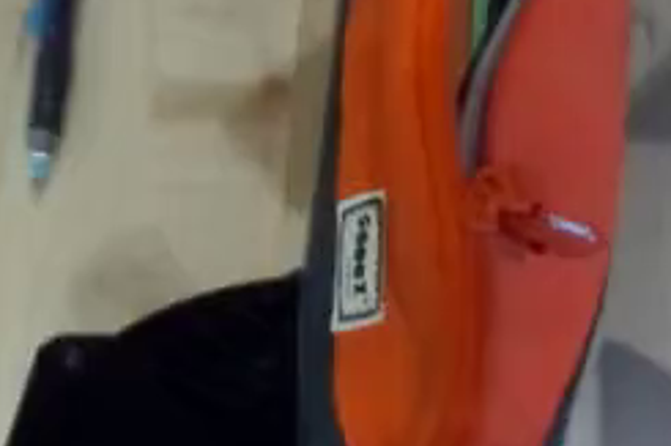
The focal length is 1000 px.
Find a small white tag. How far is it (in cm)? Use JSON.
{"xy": [362, 209], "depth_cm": 25.7}
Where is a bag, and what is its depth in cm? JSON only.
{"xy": [477, 91], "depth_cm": 23.4}
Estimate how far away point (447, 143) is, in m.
0.22
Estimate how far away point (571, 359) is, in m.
0.26
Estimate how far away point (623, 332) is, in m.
0.31
